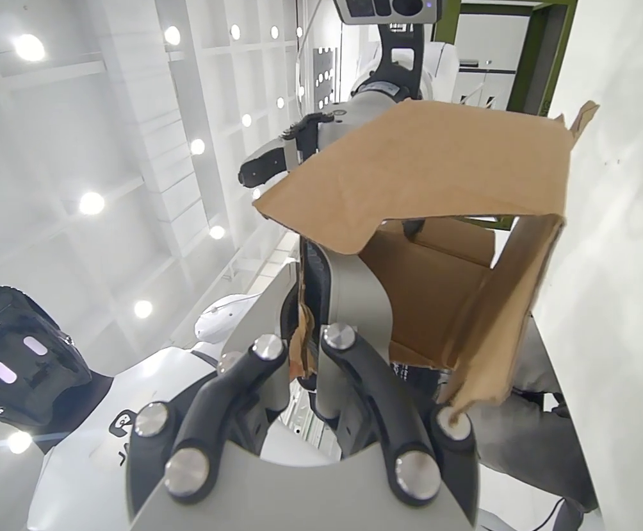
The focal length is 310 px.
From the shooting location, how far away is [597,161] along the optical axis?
0.34m

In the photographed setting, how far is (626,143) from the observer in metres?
0.29

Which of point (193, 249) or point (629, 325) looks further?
point (193, 249)

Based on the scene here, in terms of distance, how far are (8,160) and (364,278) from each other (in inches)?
168.24

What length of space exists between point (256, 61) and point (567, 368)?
6.62 metres

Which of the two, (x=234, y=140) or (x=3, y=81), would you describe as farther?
(x=234, y=140)

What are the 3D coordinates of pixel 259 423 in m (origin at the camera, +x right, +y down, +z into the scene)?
(-0.017, 0.044, 0.082)

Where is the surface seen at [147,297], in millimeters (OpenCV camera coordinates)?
(-2577, 497, 4374)

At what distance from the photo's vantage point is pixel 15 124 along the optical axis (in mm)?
2788

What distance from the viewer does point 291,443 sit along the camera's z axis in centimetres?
42.0

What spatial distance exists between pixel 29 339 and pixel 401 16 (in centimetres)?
61.4

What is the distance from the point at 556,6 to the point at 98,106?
14.827ft

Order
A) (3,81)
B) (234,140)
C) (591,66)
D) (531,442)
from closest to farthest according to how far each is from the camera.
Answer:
(591,66)
(531,442)
(3,81)
(234,140)

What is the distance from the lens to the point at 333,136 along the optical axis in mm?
222

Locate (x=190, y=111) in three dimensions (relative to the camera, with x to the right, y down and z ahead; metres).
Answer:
(-1.989, -2.280, 4.458)

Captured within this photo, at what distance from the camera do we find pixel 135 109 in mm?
3645

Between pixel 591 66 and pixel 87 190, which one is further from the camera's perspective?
pixel 87 190

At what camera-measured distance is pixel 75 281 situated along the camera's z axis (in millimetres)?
3522

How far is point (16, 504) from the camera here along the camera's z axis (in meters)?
2.85

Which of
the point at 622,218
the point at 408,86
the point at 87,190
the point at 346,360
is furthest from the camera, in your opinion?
the point at 87,190

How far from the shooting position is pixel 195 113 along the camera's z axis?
4.46 metres

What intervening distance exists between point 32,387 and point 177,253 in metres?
4.50

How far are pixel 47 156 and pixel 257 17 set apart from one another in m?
4.29
